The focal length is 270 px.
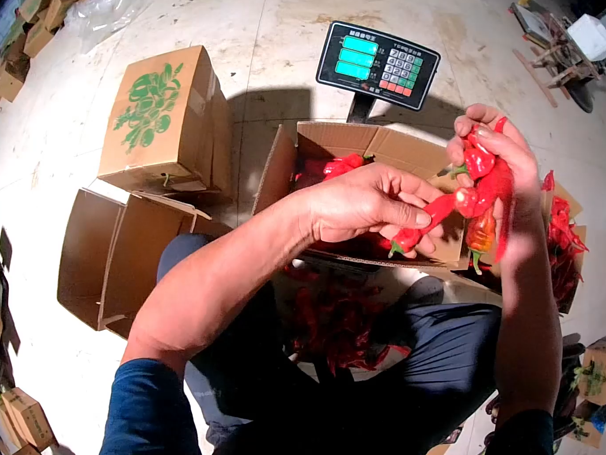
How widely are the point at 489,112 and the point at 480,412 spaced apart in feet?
1.412

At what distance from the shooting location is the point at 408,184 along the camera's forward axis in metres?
0.265

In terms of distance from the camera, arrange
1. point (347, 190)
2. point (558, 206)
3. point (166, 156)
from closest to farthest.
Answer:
1. point (347, 190)
2. point (166, 156)
3. point (558, 206)

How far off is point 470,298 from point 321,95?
817mm

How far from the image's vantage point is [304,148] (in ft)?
1.655

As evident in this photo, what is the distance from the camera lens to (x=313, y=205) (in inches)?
10.09

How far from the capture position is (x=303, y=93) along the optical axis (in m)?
0.823

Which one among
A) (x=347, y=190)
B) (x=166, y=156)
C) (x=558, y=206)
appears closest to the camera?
(x=347, y=190)

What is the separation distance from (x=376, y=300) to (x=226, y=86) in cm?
85.0

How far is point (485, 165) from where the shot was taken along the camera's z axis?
0.703ft

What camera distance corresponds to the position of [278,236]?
0.268m

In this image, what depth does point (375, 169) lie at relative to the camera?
0.258 m

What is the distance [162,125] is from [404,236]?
462 millimetres

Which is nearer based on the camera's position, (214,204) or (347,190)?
(347,190)

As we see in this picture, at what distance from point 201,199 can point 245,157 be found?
0.229 metres

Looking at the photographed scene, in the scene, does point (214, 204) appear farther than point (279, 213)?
Yes

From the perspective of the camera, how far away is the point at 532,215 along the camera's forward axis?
200 mm

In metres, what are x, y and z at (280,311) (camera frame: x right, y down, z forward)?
(-0.066, 0.227, 0.714)

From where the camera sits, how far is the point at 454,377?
0.958 ft

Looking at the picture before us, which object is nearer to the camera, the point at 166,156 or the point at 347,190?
the point at 347,190

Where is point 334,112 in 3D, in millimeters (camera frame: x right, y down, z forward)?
(90, -371, 811)

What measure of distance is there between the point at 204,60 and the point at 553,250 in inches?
37.63

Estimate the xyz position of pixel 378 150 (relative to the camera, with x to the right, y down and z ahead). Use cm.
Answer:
(13.7, -14.6, 48.1)
